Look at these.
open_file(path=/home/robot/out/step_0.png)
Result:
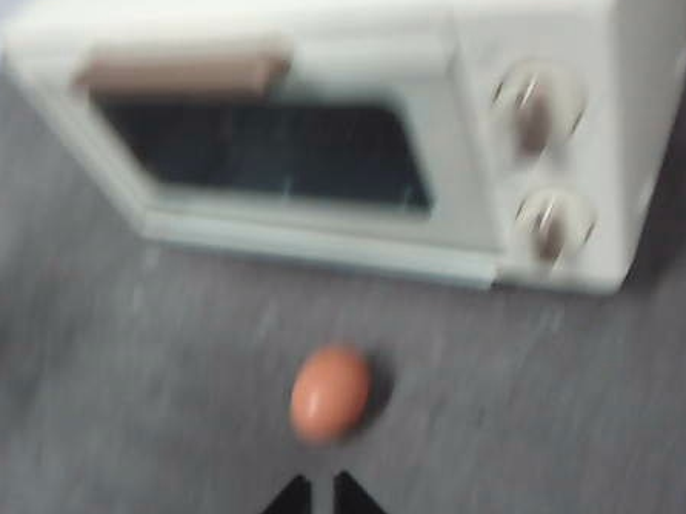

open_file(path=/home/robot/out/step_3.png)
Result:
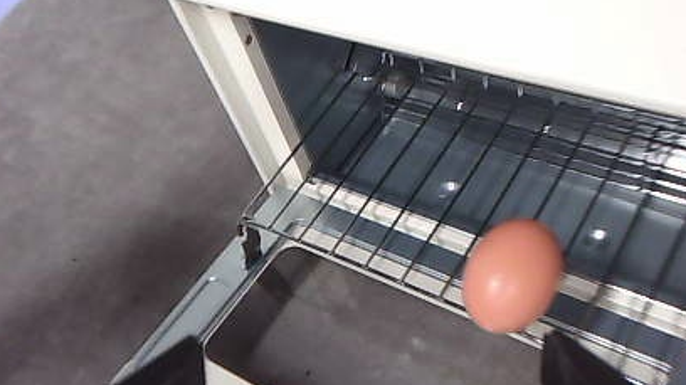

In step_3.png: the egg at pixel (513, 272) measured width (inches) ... 2.3
